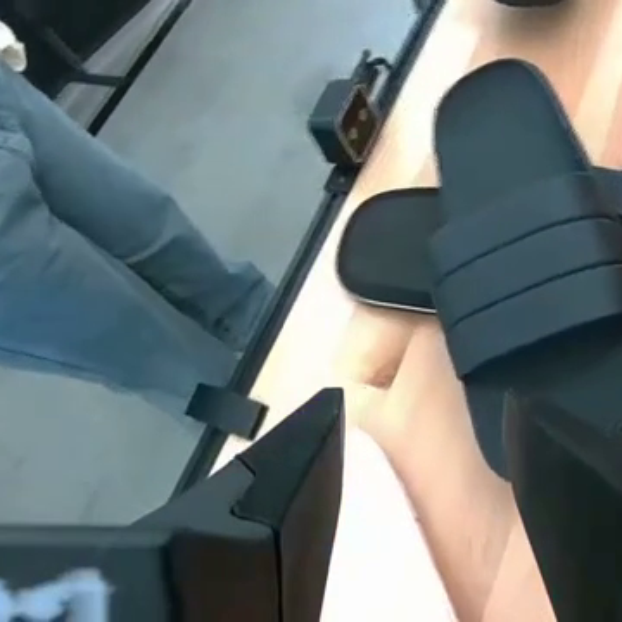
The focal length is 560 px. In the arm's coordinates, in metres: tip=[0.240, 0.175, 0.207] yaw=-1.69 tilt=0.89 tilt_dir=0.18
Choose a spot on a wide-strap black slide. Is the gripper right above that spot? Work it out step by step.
Wide-strap black slide: at (541, 292)
Going straight down, the gripper lands at: (529, 529)
Gap right in the image ≈ 0.025 m
Gap up in the image ≈ 0.080 m
Image right, in the arm's axes = (cos(yaw), sin(yaw)) = (cos(-1.69), sin(-1.69)) = (-0.119, -0.993)
Image up, in the arm's axes = (-sin(yaw), cos(yaw)) = (0.993, -0.119)
Move = gap right * image right + gap up * image up = 0.025 * (-0.119, -0.993) + 0.080 * (0.993, -0.119) = (0.076, -0.034) m
Goal = tip + move = (0.240, 0.175) + (0.076, -0.034) = (0.316, 0.141) m
Distance to move = sqrt(0.076^2 + (-0.034)^2) = 0.083 m
Lined up (within 0.02 m)? 0.083 >= 0.02, so no
